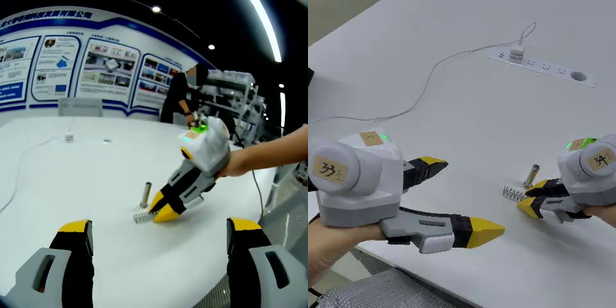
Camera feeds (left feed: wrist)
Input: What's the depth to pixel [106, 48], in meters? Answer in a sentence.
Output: The distance from the camera to pixel [106, 48] comes out to 1.58m.
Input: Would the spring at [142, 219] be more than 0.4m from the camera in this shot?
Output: No.
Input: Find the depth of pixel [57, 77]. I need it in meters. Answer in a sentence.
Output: Pixel [57, 77] has a depth from the camera of 1.40m.
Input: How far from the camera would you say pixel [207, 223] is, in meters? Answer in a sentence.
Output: From the look of it, pixel [207, 223] is 0.25m from the camera.
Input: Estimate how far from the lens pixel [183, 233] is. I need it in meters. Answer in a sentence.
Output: From where the picture was taken, pixel [183, 233] is about 0.22m away.
